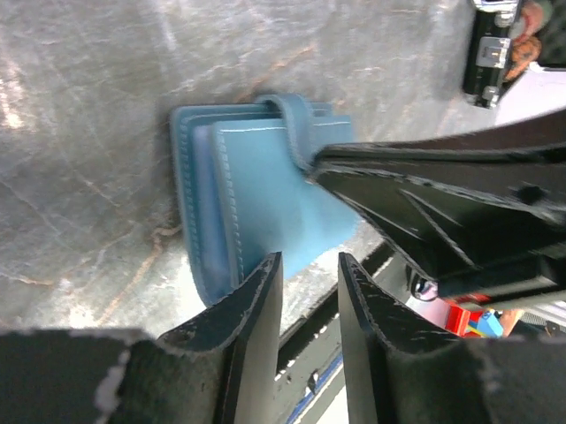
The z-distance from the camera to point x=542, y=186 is 4.8 in.
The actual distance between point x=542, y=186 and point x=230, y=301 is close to 4.3 in.
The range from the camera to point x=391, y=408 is 2.2 in.
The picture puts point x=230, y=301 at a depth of 3.7 in.
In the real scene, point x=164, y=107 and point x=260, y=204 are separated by 1.9 in, point to point.
